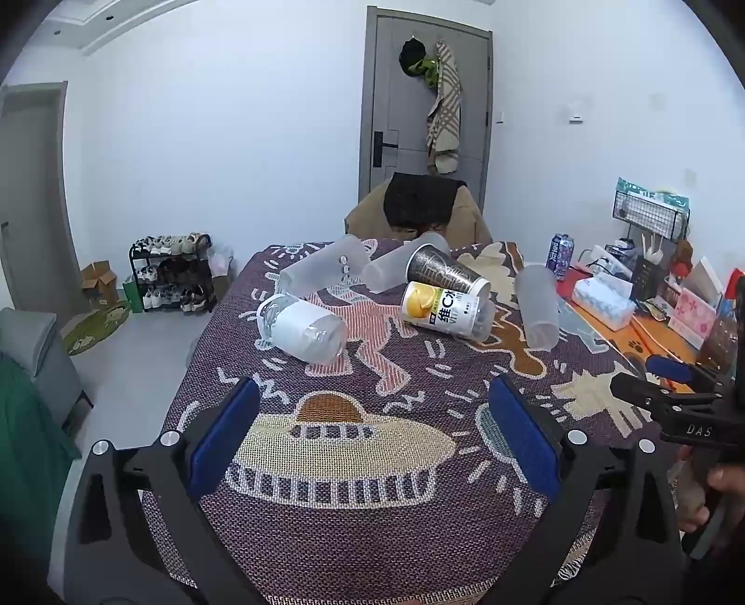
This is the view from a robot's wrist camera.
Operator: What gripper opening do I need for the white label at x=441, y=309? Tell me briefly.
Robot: Looks like 5.9 cm.
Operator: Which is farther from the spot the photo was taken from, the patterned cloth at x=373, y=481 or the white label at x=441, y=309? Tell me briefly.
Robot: the white label
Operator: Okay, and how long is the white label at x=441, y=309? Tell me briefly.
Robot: I'd say 10.4 cm.
